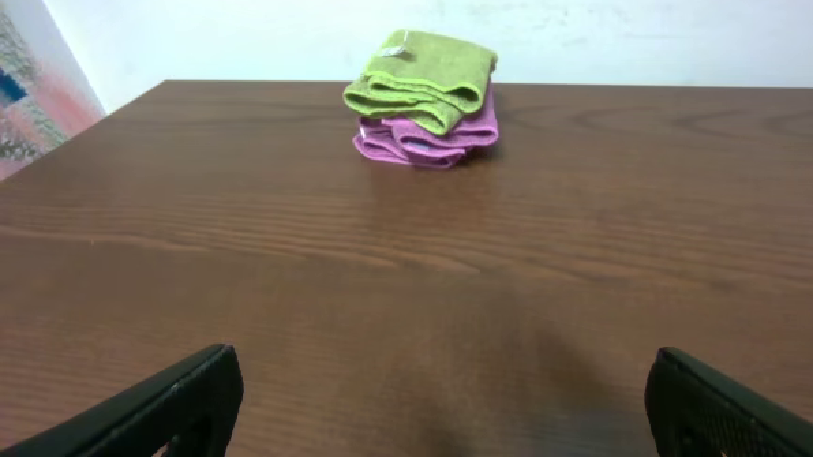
Side of the purple cloth @ x=392, y=141 with respect to the end effector: left or right? Left
After going 0.1 meters forward, am I still short of the lime-green cloth @ x=423, y=83? Yes
How far must I push the gripper forward so the fingertips line up with the purple cloth @ x=392, y=141? Round it. ~0.34 meters
The lime-green cloth @ x=423, y=83 is to the right of the end effector, true? No
